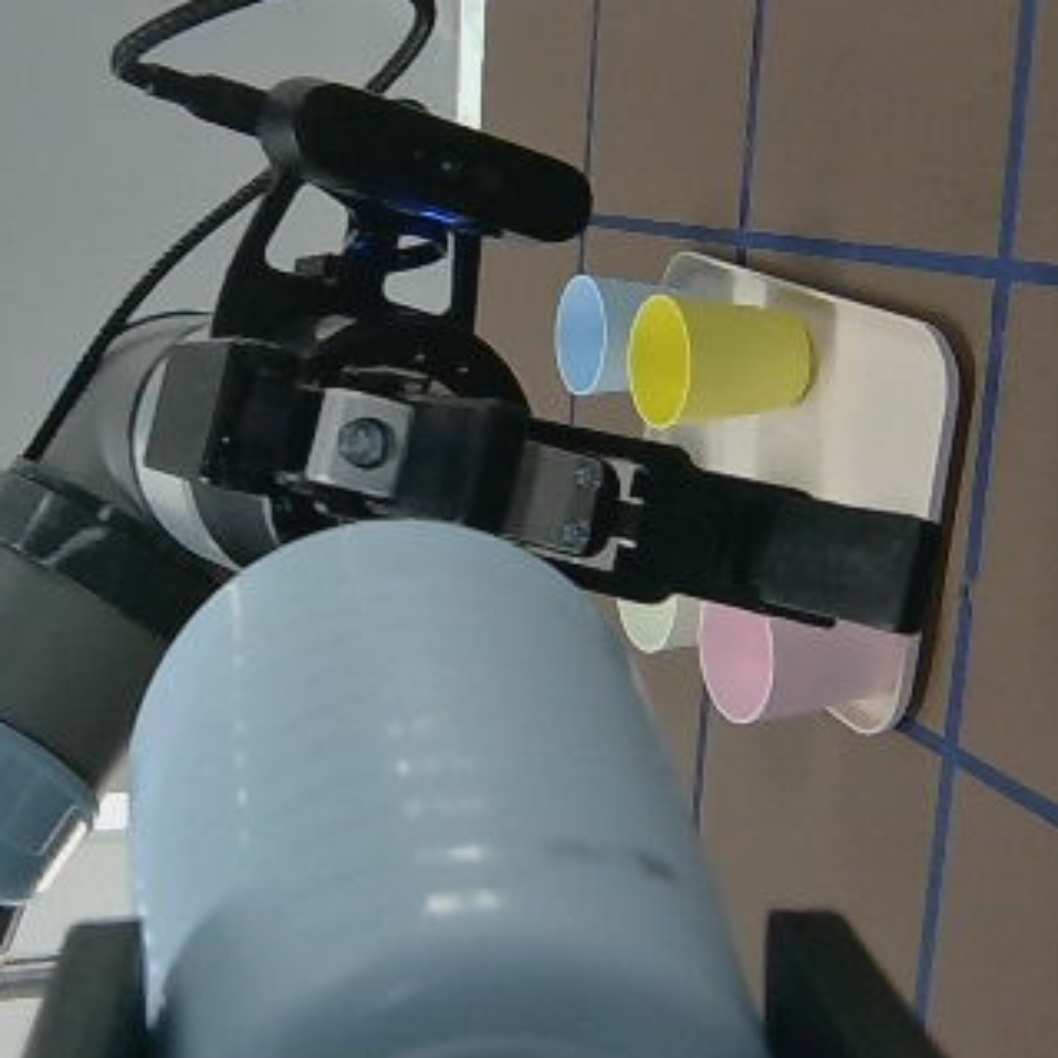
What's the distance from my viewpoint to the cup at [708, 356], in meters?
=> about 0.858 m
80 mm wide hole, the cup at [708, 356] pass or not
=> yes
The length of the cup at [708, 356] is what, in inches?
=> about 4.1 in
